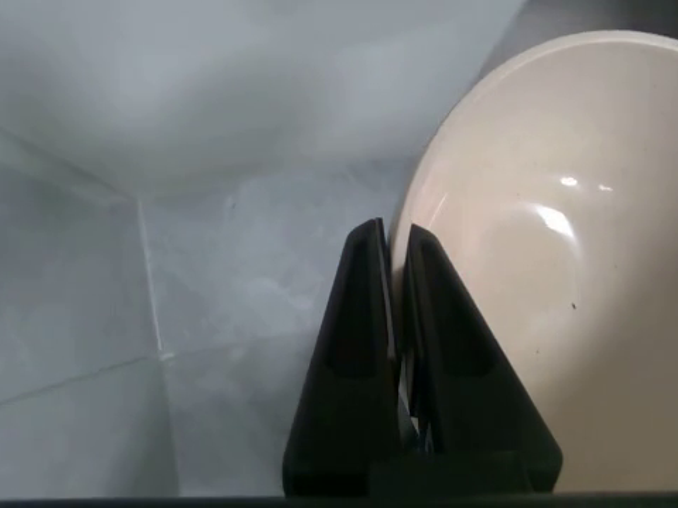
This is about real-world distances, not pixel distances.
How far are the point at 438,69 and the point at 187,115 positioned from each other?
219 mm

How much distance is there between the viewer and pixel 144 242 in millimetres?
712

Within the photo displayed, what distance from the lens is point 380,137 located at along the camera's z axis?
0.557m

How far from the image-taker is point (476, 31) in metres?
0.342

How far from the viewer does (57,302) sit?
1.523ft

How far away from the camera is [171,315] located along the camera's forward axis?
27.73 inches

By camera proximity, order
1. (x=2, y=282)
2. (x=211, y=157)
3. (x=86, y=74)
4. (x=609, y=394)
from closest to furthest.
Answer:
(x=609, y=394), (x=86, y=74), (x=2, y=282), (x=211, y=157)

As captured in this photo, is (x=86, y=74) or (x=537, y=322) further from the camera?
(x=86, y=74)

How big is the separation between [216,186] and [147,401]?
0.328m

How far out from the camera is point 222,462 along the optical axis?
0.687m

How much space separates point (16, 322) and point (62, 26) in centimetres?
26.2

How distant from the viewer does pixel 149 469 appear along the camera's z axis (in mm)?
600

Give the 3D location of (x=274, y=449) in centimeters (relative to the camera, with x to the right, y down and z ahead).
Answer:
(-9.6, 29.5, 69.4)

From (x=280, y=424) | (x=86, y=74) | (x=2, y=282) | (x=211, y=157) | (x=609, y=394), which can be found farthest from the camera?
(x=280, y=424)

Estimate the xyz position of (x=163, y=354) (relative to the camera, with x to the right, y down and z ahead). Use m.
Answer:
(-0.262, 0.151, 0.698)

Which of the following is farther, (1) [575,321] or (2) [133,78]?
(2) [133,78]

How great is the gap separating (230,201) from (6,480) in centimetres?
45.8

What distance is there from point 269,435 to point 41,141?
1.617 ft

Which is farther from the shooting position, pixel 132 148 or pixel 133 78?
pixel 132 148

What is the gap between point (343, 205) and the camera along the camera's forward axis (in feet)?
2.415

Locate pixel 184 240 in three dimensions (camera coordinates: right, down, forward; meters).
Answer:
(-0.236, -0.020, 0.718)

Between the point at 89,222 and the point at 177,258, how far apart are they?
170 millimetres

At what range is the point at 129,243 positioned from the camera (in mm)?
660
